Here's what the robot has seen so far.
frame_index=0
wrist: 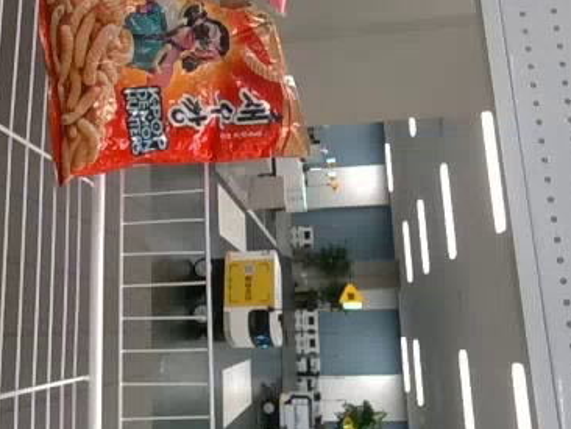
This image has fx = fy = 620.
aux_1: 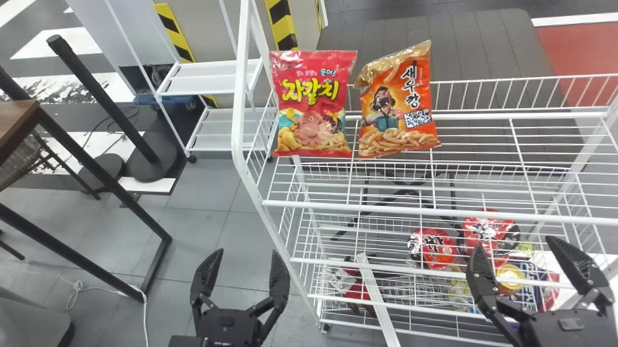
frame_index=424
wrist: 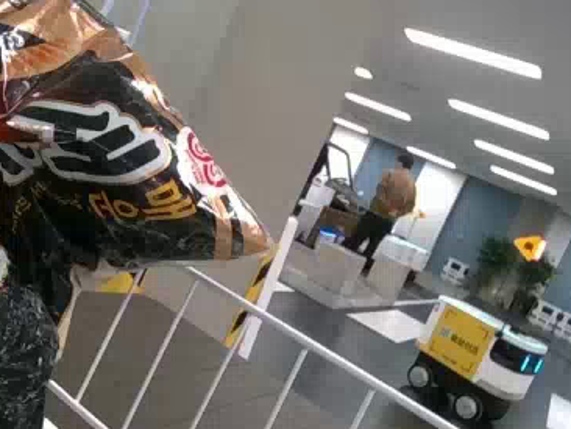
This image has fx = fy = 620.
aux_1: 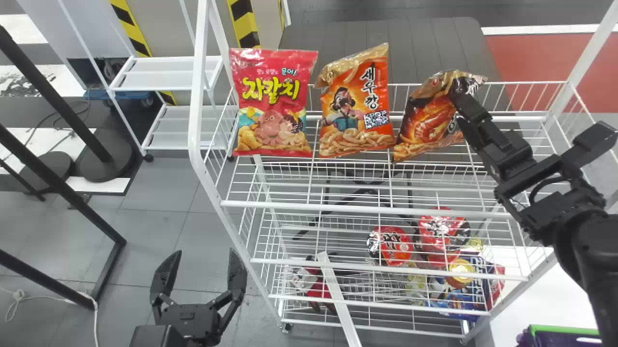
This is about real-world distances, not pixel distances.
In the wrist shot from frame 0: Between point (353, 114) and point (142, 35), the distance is 1.809 metres.
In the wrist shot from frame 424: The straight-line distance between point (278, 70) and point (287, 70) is 0.047 metres.
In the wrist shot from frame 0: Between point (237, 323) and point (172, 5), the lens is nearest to point (172, 5).
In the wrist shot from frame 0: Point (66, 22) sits 0.430 metres from the camera.
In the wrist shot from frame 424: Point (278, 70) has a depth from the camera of 1.709 metres.
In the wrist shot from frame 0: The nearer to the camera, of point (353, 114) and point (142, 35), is point (142, 35).
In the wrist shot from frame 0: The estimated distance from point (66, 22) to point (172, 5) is 0.080 metres.
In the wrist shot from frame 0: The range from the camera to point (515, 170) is 0.504 metres.
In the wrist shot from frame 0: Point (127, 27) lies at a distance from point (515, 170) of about 0.322 metres.
